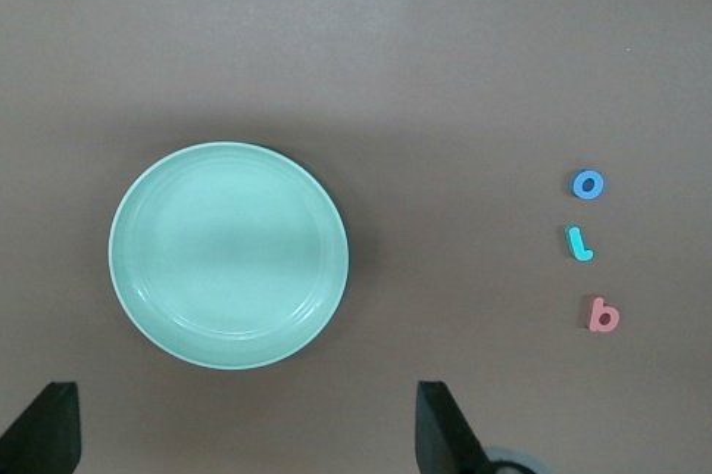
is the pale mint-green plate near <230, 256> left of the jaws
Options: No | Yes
Yes

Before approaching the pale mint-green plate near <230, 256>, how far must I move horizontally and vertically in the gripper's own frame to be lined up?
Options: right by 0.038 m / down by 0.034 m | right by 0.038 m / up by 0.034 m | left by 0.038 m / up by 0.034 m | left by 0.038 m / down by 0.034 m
left by 0.038 m / down by 0.034 m

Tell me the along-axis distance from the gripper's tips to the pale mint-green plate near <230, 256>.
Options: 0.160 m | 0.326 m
0.326 m

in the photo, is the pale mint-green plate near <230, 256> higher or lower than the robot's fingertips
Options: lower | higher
higher

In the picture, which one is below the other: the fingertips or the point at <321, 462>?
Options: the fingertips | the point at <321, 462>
the point at <321, 462>

